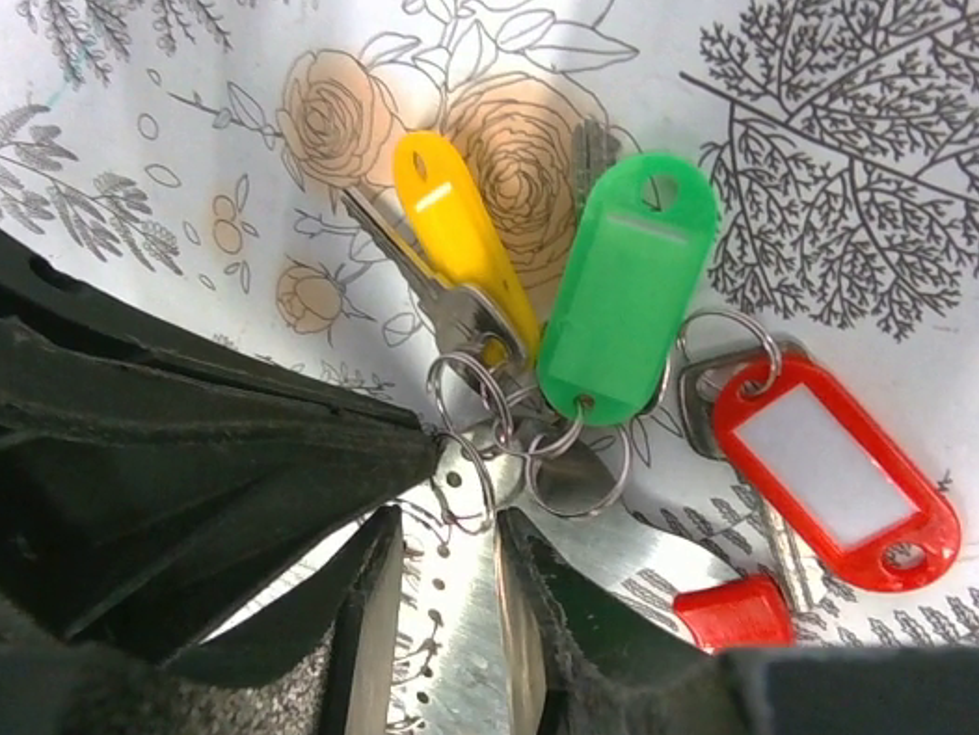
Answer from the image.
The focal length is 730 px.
Input: In a Cartesian frame with y pointing up over the image, would subtracting the y of the yellow tag at (449, 218) from the y of the red plastic tag at (804, 441) give a negative or positive number?
Output: Negative.
Input: Scanning this photo from bottom to top, which of the red plastic tag at (804, 441) or the yellow tag at (449, 218) do you reach last?
Output: The yellow tag.
Input: If this photo were mirrored by mistake, on which side of the red plastic tag at (804, 441) would the green-tagged key at (646, 227) appear, right or left?
Output: Right.
Input: If the yellow tag at (449, 218) were pushed toward the left edge of the photo, would it get horizontally farther from the red plastic tag at (804, 441)?
Output: Yes.
